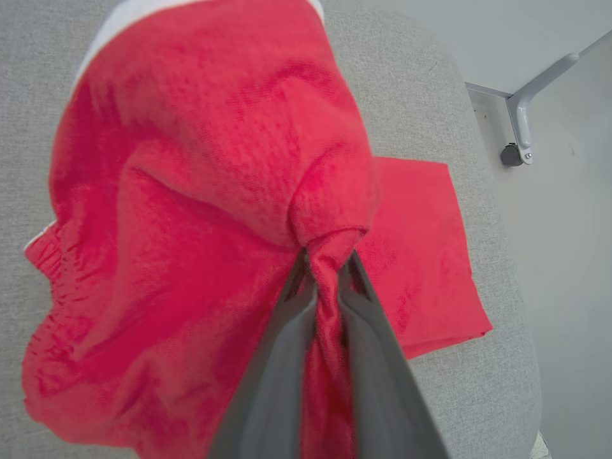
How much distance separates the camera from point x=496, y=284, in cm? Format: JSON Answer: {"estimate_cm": 28.2}
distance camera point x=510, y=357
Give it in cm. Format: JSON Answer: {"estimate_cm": 26.7}
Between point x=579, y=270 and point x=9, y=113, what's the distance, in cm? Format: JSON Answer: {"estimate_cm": 117.4}
